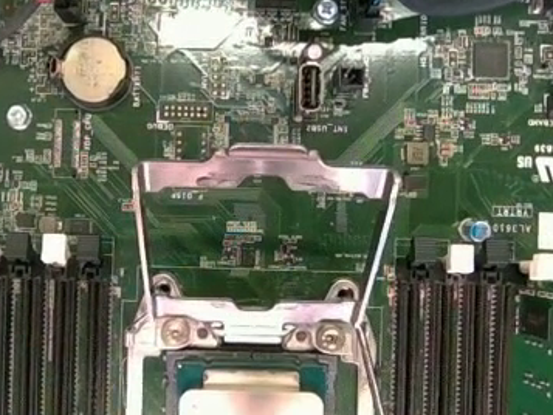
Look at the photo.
Does this frame include the cpu? True or false?

True.

